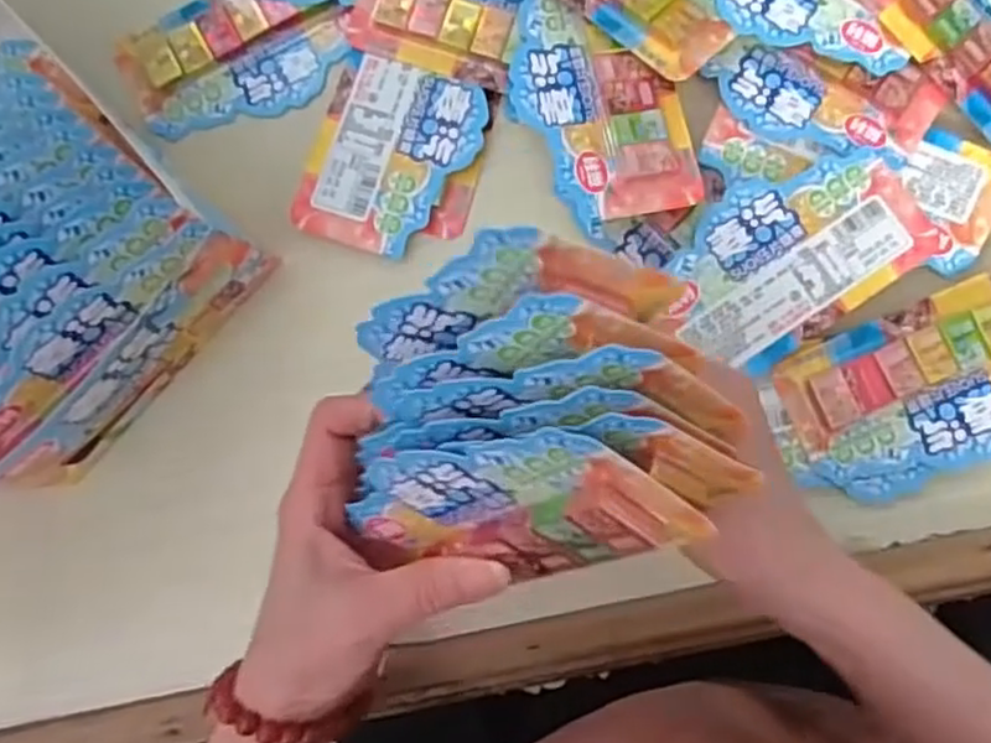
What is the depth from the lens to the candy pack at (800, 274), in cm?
40.4
